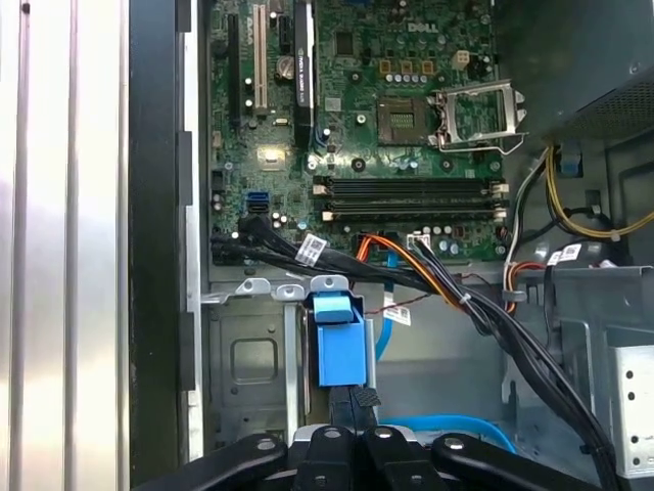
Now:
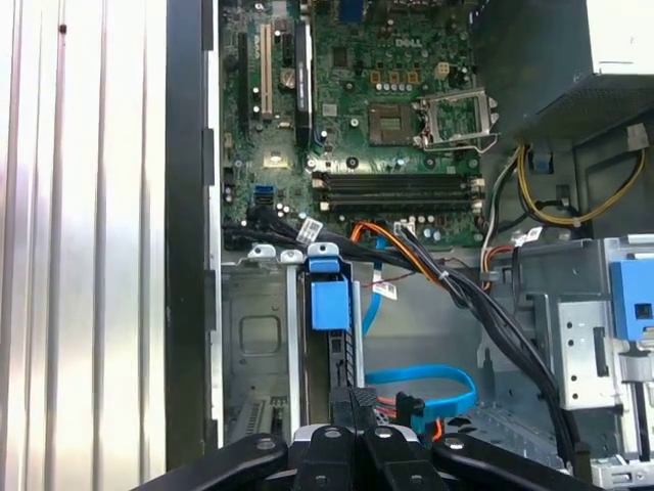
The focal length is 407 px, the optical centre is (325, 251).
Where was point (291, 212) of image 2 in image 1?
[289, 221]
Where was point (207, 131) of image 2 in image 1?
[184, 134]
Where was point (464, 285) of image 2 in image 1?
[488, 310]
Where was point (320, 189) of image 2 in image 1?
[322, 196]
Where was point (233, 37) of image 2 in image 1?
[222, 19]
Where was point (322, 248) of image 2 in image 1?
[328, 281]
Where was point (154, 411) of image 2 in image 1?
hidden
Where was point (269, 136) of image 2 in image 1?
[263, 134]
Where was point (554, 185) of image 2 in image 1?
[583, 190]
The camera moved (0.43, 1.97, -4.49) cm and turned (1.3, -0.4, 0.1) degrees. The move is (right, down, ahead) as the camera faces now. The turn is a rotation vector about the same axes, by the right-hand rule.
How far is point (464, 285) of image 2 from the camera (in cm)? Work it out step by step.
Same point in image 1: (488, 310)
Lens distortion: small
Corrected for the turn = (488, 310) rotated by (-1.3, 0.4, -0.1) degrees = (492, 319)
Parallax in y = 319 - 285 = 34 px
Pixels from centre = 319 - 251 = 68 px
Depth = (focal length · move down - pixels from centre · move ahead) / parallax = (407 · 1.97 - 68 · (-4.49)) / 34 = (801.79 - (-305.32)) / 34 = 1107.11 / 34 = 32.6 cm
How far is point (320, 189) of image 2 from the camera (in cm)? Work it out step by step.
Same point in image 1: (322, 196)
Lens distortion: small
Corrected for the turn = (322, 196) rotated by (-1.3, 0.4, -0.1) degrees = (325, 205)
Parallax in y = 205 - 189 = 16 px
Pixels from centre = 205 - 251 = -46 px
Depth = (focal length · move down - pixels from centre · move ahead) / parallax = (407 · 1.97 - (-46) · (-4.49)) / 16 = (801.79 - 206.54) / 16 = 595.25 / 16 = 37.2 cm
